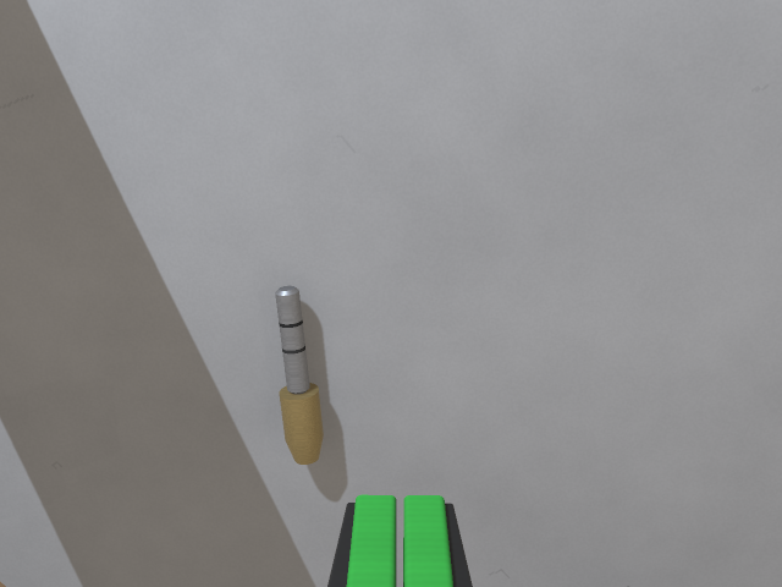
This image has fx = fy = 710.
In the end effector frame, the vertical misalignment between the approach axis and the surface at x=244, y=583 is 9.0 centimeters down.
Along the gripper's pointing direction, the surface at x=100, y=154 lies ahead of the fingertips by 10.2 centimeters.
The side of the gripper that the plug at x=298, y=384 is on is the left.
To point straight at the surface at x=100, y=154, the robot's hand shifts in its camera picture up.
Relative to the end effector, the surface at x=334, y=324 falls on the left.
To bring the tool in line with the surface at x=100, y=154, nudge it left.
The side offset from the fingertips to the surface at x=244, y=583 works out to 4.9 centimeters left.
